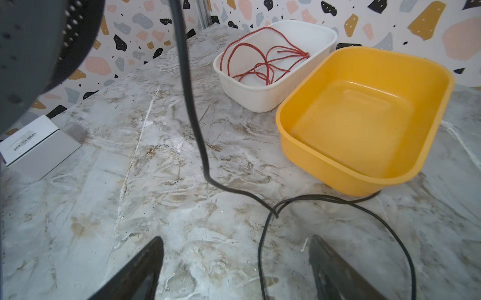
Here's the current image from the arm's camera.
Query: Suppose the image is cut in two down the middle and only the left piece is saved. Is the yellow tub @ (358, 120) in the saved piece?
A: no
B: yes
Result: A
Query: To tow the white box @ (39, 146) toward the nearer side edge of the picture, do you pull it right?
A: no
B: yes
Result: A
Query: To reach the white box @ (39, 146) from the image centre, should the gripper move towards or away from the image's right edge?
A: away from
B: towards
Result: A
